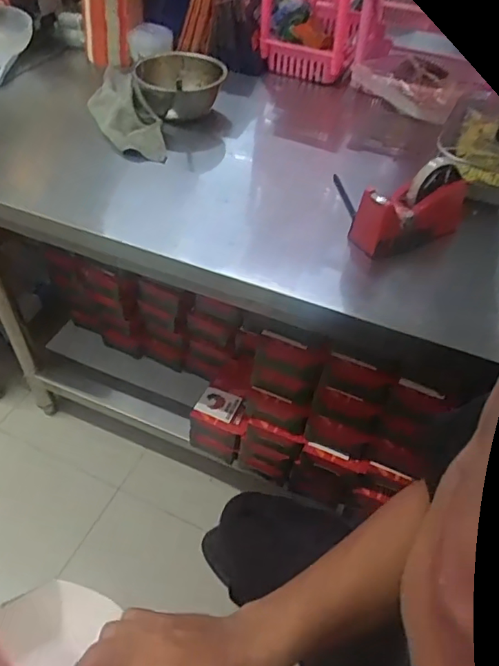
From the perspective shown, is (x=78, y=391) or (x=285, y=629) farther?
(x=78, y=391)

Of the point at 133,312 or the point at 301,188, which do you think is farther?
the point at 133,312

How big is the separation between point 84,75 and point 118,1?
230 mm

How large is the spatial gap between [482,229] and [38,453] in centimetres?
118.0

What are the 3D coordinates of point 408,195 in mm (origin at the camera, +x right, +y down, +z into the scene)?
(221, -191, 737)

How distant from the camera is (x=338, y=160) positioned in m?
0.930

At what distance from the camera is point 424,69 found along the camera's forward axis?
101.5 cm

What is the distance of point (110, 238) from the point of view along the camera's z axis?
0.760 metres

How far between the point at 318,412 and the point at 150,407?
49.7 cm

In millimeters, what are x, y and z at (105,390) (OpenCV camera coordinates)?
(-352, 141, 1299)

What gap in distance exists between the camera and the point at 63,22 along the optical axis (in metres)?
1.166

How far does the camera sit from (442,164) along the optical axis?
29.02 inches

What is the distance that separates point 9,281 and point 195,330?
57.6 centimetres

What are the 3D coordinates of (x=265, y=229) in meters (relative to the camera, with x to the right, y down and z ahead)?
(0.025, -0.157, 0.808)

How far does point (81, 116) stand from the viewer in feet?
3.267

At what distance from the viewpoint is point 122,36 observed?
1.102m

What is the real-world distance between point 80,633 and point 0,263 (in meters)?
1.144

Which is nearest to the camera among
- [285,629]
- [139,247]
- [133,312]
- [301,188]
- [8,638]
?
[285,629]

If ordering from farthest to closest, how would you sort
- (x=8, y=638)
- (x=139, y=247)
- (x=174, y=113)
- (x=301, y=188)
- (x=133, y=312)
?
(x=133, y=312) → (x=174, y=113) → (x=301, y=188) → (x=139, y=247) → (x=8, y=638)

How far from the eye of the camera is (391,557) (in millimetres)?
462

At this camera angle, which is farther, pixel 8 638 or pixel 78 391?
pixel 78 391

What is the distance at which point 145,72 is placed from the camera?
1006mm

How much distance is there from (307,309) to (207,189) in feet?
0.940
